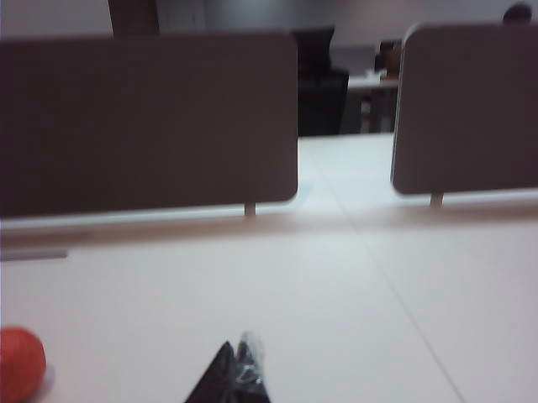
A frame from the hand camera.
Input: Determine the axial distance between the fingertips and the orange at (20, 363). (Unit: inches)
Output: Roughly 6.3 inches.
Input: how to center the jaws on the orange at (20, 363)? left or right, up or down, how much
(Unit: inches)
Output: Shift 9.3 inches to the left and 9.5 inches down.
